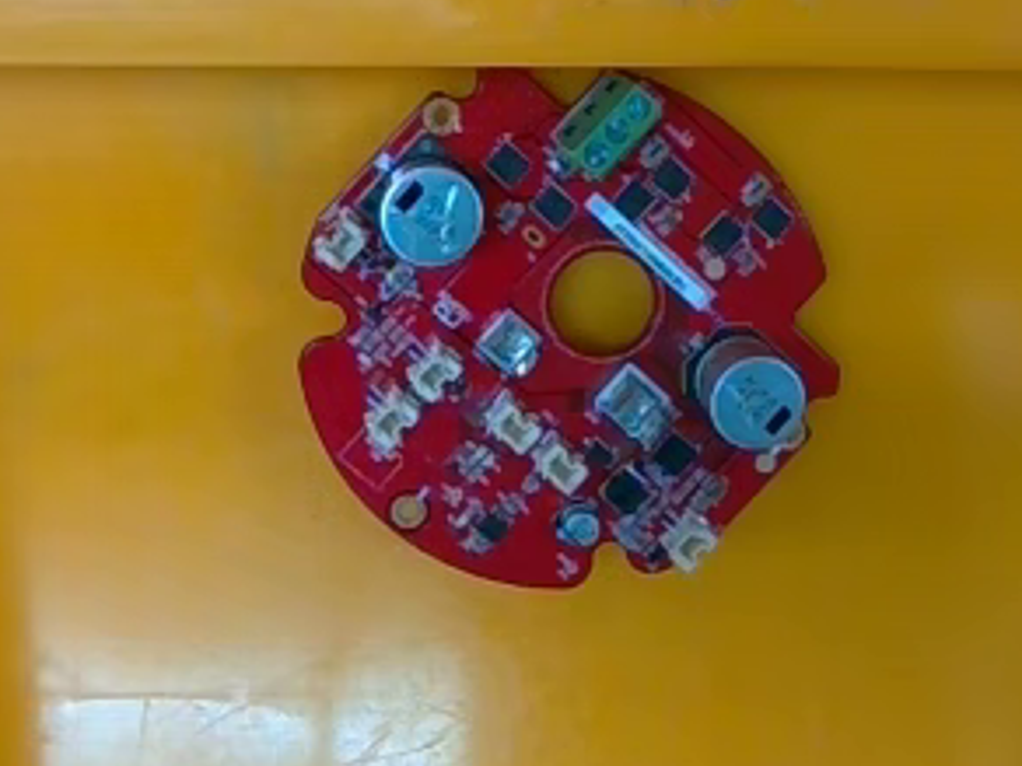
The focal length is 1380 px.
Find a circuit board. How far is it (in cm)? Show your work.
Location: (568, 323)
Edge pixels: (385, 522), (743, 138)
Size in pixels = sqrt((743 - 385)**2 + (522 - 138)**2) = 525 px
Actual size ~ 9.2 cm
Depth = focal length * actual size / size in pixels = 1380 * 9.2 / 525 = 24.2 cm
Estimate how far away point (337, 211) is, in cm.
23.0
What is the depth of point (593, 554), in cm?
24.8
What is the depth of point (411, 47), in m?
0.169
